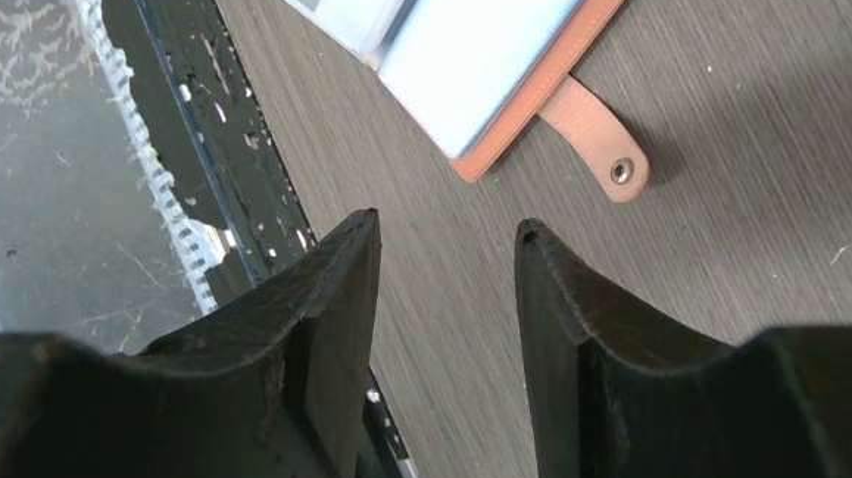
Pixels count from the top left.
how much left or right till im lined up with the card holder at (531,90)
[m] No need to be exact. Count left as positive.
-0.03
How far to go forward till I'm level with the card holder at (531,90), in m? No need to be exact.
0.10
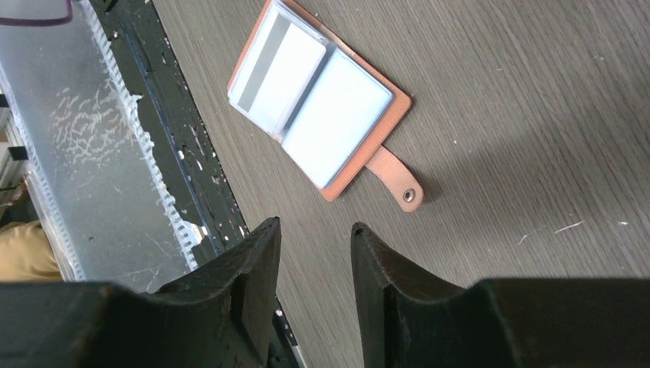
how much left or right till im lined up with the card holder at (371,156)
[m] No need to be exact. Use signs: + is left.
-0.04
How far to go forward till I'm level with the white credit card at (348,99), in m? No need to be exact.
0.13
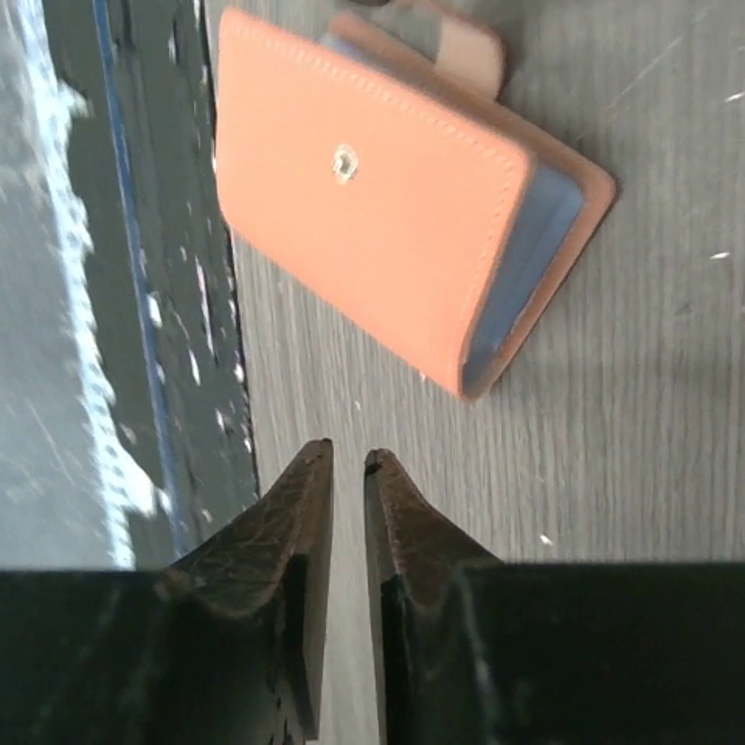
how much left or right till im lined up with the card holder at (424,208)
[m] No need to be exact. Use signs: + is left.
-0.02
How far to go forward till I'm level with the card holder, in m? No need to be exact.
0.05
